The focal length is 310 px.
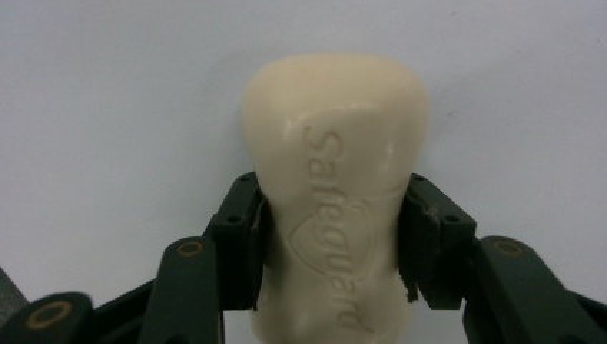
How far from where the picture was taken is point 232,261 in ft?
0.237

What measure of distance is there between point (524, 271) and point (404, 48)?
7.4cm

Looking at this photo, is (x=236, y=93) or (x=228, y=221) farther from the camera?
(x=236, y=93)

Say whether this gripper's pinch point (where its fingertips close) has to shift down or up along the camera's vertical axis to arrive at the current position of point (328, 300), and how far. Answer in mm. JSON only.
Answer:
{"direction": "down", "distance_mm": 31}

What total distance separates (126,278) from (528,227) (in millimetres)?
157

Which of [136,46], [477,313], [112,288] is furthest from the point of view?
[112,288]

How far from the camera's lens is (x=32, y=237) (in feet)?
0.373

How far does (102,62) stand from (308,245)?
0.286ft

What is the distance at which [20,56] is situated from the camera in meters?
0.098

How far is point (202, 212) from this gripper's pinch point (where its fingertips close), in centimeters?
4.8

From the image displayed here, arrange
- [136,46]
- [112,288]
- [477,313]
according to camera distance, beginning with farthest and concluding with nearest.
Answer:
[112,288], [136,46], [477,313]

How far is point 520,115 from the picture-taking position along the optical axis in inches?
4.22

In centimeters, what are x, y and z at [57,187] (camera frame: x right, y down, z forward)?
(-8.7, 0.5, 10.9)

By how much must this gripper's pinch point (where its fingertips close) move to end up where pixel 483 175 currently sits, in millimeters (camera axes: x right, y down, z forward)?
(56, -1, 3)

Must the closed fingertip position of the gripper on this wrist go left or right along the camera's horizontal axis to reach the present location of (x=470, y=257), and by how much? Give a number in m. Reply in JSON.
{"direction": "right", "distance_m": 0.028}

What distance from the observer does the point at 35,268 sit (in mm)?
117

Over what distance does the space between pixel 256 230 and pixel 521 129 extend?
0.098 metres

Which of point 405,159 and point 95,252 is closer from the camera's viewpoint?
point 405,159

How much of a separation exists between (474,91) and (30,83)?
5.77 inches

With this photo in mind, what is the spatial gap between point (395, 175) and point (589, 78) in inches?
3.32

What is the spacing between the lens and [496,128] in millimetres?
109

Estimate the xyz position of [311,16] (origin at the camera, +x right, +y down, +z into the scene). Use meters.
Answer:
(0.002, -0.050, 0.100)

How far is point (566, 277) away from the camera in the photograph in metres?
0.126

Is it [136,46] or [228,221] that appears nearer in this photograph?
[228,221]

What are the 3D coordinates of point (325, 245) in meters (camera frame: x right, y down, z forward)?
(0.006, 0.019, 0.079)

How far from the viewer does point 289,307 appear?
0.085 m

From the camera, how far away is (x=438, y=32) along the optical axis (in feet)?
0.329
